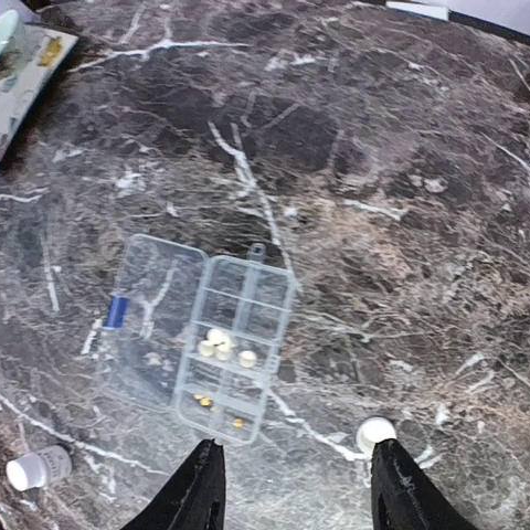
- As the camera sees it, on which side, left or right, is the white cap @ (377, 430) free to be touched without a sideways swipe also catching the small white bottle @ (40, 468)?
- right
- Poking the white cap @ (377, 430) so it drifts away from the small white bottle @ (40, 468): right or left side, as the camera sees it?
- left
